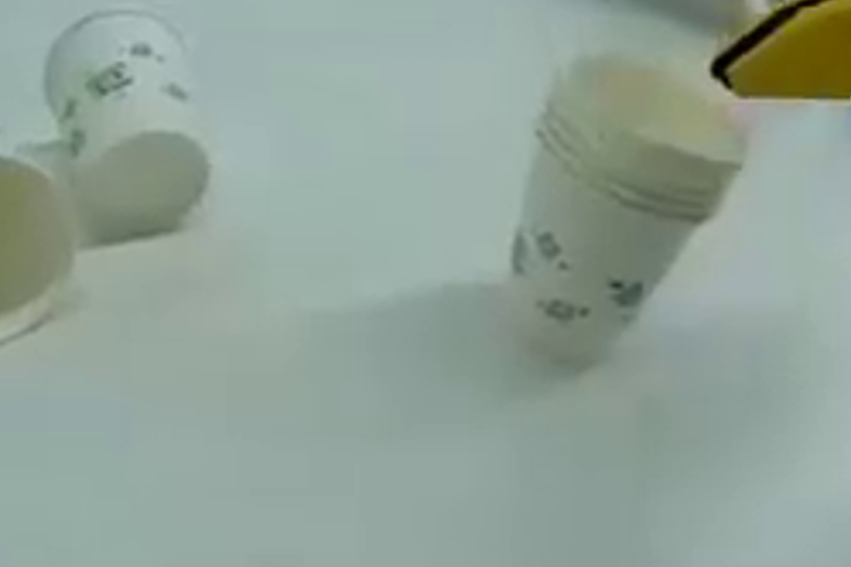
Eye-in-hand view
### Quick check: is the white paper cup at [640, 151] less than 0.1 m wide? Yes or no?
Yes

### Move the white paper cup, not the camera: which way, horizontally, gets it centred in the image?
left

